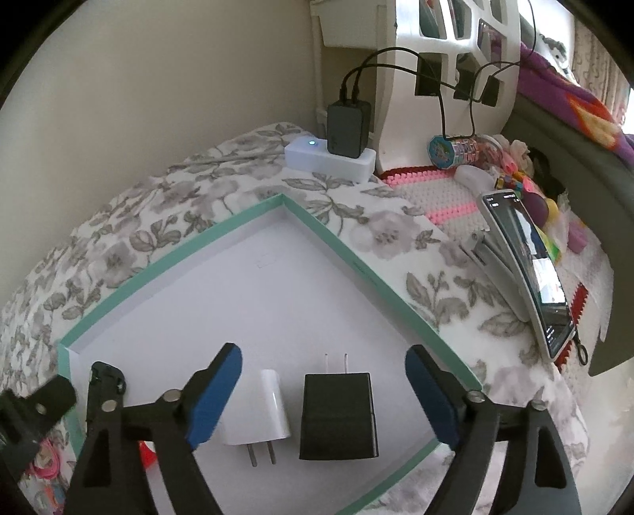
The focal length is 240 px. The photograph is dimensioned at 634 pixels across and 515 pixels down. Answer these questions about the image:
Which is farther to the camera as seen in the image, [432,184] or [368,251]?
[432,184]

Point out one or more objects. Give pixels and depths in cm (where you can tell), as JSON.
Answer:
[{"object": "black charger", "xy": [337, 414], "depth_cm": 11.6}, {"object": "phone", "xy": [535, 273]}, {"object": "white charger", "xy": [260, 412], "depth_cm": 11.7}]

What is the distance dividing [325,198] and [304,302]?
0.135 meters

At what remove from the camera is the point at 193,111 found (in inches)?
12.90

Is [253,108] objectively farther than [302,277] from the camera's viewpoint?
Yes

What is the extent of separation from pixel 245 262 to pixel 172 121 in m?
0.361

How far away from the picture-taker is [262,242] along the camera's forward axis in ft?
0.733

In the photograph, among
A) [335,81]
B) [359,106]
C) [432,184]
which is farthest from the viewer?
[335,81]

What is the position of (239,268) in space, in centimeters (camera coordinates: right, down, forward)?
(-7.3, -0.9, 20.7)

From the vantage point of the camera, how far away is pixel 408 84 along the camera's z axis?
0.712 ft

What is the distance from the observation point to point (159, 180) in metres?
0.324

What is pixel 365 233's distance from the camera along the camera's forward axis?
230mm

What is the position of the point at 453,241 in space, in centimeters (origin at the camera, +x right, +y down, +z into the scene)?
(14.1, -4.1, 23.1)

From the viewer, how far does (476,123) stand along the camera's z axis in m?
0.329

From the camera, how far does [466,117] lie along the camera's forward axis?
12.05 inches

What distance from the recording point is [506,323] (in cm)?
16.9

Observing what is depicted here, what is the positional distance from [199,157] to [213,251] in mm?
262

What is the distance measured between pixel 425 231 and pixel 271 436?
0.740ft
